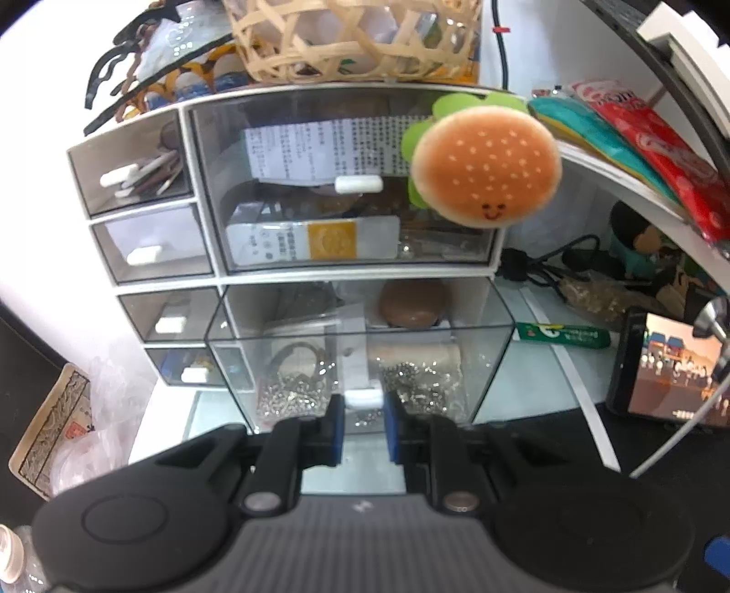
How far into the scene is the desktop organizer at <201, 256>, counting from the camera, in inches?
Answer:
6.3 in
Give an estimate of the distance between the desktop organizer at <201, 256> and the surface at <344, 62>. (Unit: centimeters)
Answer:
11.8 cm
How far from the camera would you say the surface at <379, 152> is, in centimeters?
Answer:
13.3 cm
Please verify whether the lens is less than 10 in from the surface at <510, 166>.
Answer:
yes
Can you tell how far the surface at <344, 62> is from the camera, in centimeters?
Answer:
9.0 cm
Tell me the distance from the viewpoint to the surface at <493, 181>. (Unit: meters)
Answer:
0.109 m
